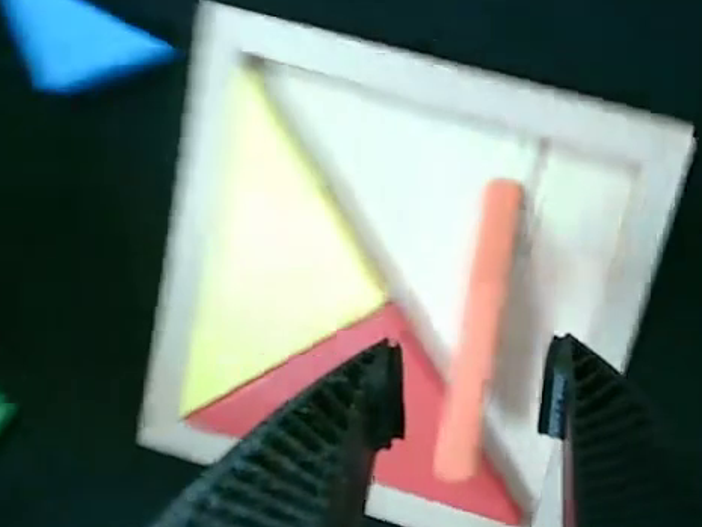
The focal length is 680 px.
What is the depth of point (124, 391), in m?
0.203
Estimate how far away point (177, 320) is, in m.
0.197
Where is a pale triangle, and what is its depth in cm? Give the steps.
Location: (287, 274)
Edges: (210, 241), (372, 267)
Size in the image = sqrt((372 - 210)^2 + (267 - 241)^2) = 164 px
Actual size: about 4.6 cm
Depth = focal length * actual size / size in the image = 680 * 4.6 / 164 = 19.1 cm
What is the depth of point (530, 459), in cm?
19.3
